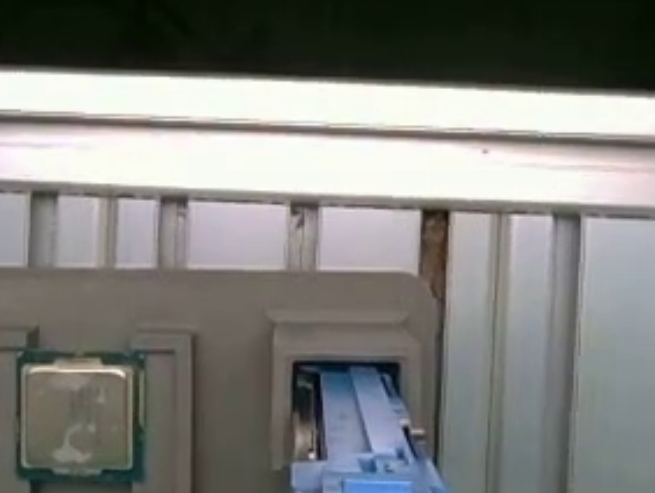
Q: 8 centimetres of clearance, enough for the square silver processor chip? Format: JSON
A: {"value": true}
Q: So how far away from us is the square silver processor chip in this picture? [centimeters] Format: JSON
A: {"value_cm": 26.0}
